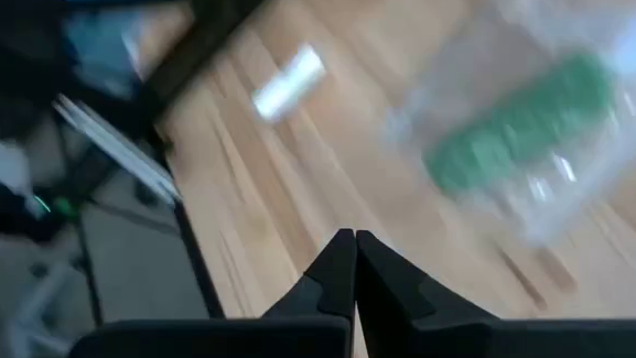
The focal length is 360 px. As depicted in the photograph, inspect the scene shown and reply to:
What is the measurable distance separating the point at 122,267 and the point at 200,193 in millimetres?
1500

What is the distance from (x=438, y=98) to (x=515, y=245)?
12.6 centimetres

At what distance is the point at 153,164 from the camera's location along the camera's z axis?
1.409ft

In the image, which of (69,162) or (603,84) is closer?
(603,84)

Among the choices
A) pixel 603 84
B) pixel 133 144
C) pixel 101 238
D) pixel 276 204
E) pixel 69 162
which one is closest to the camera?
pixel 603 84

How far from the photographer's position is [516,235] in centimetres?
24.3

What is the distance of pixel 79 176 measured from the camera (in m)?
0.521

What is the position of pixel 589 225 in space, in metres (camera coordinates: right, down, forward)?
(0.173, 0.029, 0.223)

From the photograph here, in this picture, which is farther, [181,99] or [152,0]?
[181,99]

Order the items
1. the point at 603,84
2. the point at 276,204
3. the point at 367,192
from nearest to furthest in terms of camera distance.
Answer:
1. the point at 603,84
2. the point at 367,192
3. the point at 276,204

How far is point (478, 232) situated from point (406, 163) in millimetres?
77

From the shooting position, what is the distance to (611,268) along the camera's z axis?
21.4 centimetres

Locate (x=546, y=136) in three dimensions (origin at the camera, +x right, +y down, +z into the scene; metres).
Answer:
(0.148, -0.028, 0.228)

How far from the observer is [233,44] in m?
0.427

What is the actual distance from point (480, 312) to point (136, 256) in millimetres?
1790

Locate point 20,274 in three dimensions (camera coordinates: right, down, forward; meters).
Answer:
(-1.670, 0.538, 1.995)

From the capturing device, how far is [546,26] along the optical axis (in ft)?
0.846

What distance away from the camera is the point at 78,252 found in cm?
184.9

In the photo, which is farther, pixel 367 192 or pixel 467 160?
pixel 367 192

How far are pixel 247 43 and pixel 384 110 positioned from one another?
0.654ft

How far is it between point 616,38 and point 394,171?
173 millimetres

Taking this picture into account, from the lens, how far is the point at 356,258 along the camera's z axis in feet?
0.278

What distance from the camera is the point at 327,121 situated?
0.339 meters
